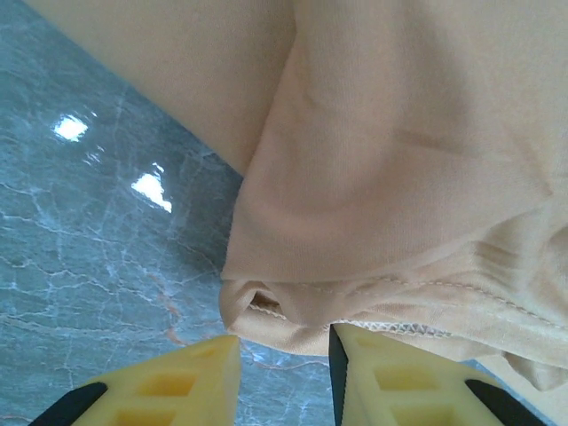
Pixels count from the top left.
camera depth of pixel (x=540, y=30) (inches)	3
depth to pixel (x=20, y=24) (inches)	3
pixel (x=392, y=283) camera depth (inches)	4
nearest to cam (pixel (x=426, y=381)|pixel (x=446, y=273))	pixel (x=426, y=381)
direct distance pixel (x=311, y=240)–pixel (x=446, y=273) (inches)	2
